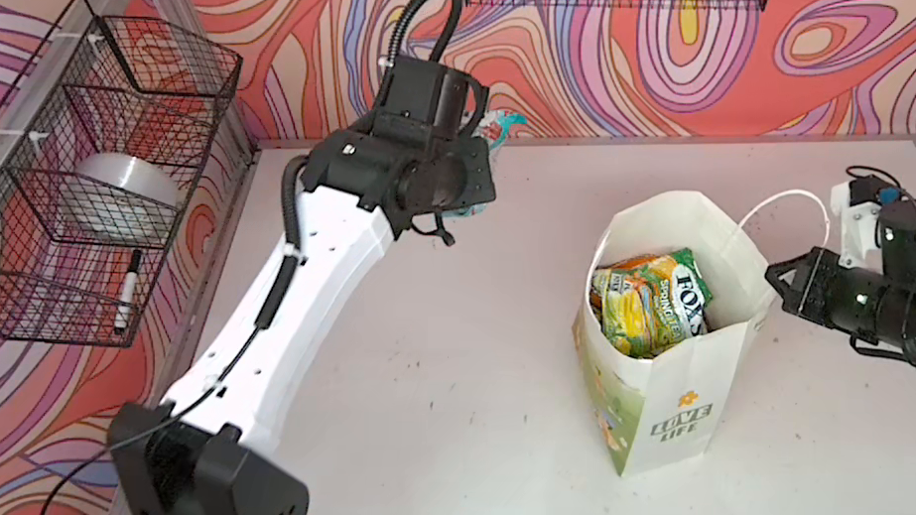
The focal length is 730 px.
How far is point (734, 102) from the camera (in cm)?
122.9
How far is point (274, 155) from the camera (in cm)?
125.3
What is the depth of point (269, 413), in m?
0.454
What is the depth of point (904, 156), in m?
1.241
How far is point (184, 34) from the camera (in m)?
0.842
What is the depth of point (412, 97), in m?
0.589
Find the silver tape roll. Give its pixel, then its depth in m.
(132, 179), 0.746 m
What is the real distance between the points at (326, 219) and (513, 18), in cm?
67.3
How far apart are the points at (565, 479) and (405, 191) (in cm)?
48.9
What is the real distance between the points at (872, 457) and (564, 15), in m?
0.746
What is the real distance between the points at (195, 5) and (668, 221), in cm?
76.2
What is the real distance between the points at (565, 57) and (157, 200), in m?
0.640
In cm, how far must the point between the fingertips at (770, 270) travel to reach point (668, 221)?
12.7
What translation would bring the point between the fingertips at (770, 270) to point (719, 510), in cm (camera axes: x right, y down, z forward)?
-3.5, 28.9, 8.9
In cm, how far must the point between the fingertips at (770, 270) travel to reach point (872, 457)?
32.8
